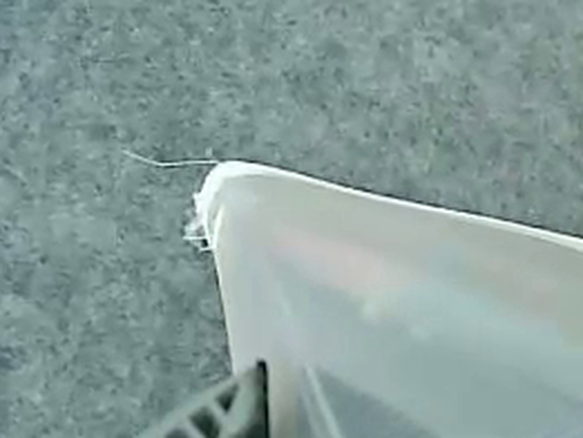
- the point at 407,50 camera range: 280 millimeters
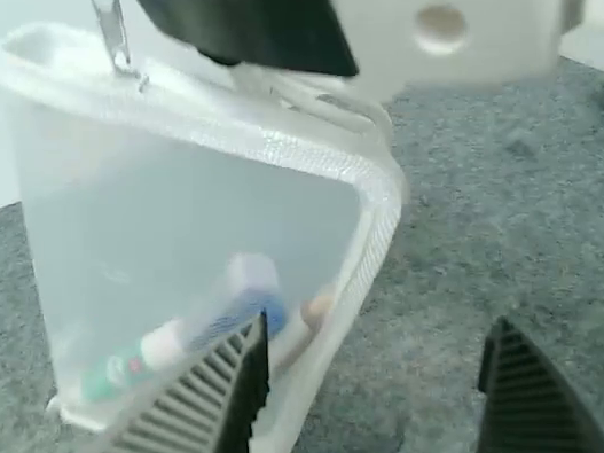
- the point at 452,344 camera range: 310 millimeters
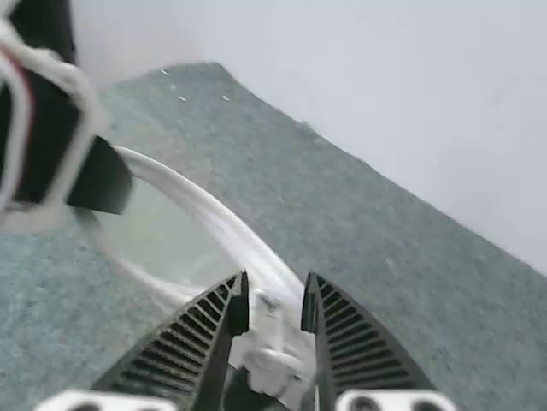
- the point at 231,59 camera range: 653 millimeters
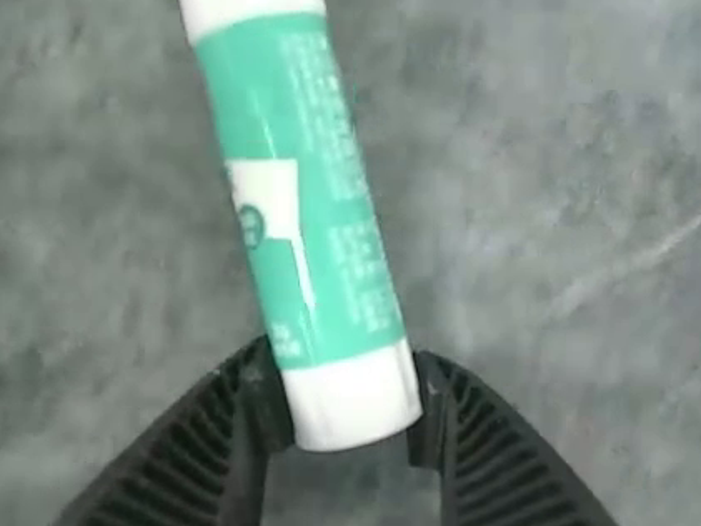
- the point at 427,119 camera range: 124 millimeters
